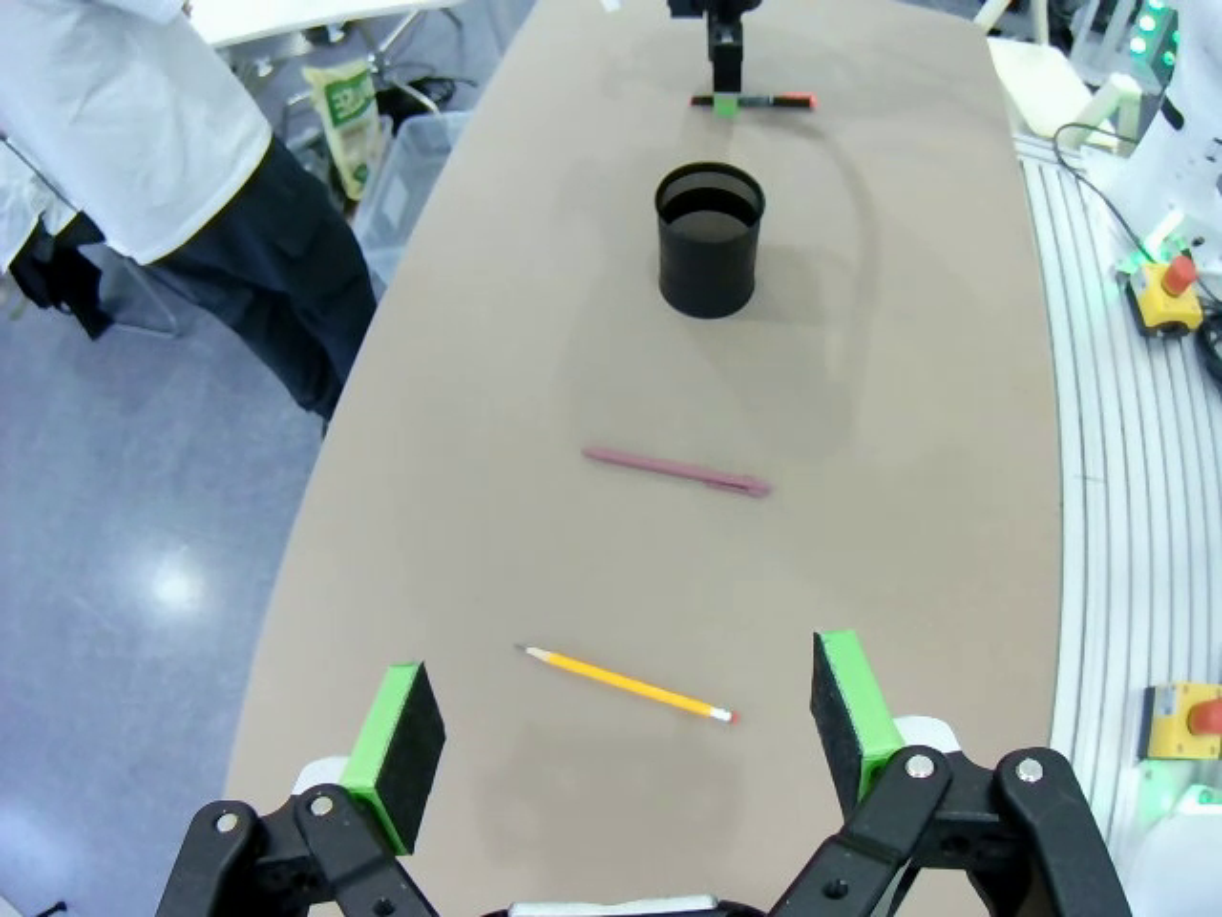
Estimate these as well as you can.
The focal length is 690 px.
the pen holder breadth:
2.8 in
